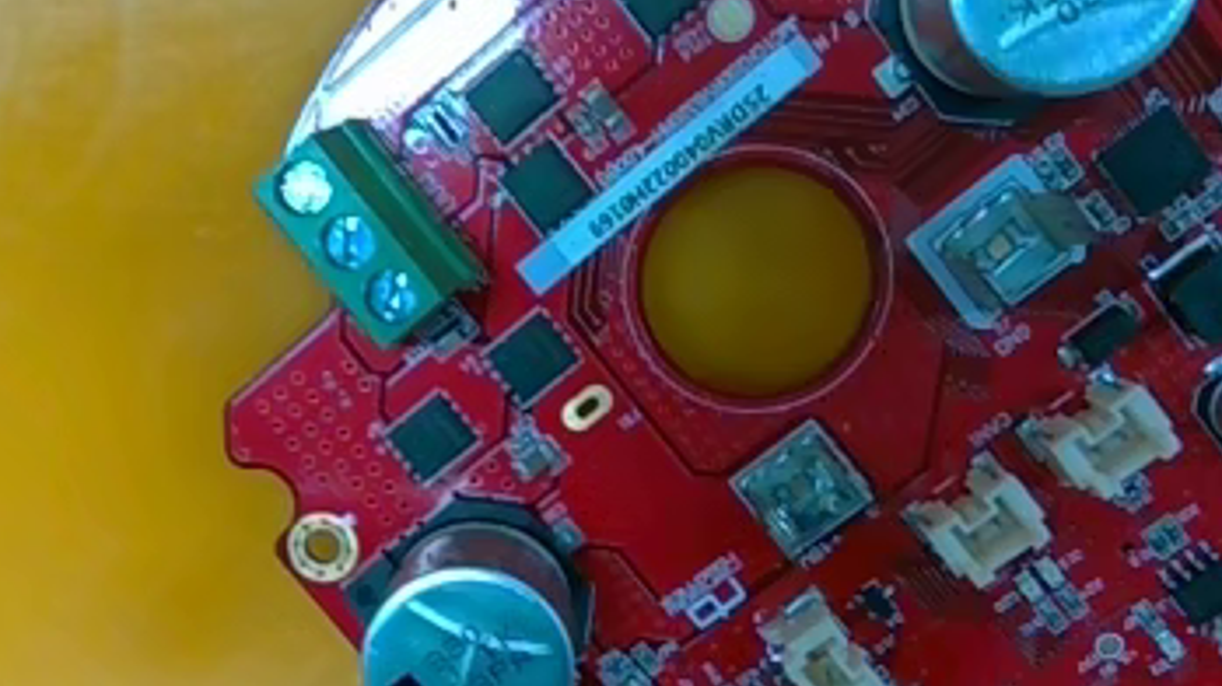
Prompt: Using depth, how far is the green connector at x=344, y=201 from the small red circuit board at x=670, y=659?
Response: 0.048 meters

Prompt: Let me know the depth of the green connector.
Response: 0.098 meters

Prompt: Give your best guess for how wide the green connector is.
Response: 0.015 meters

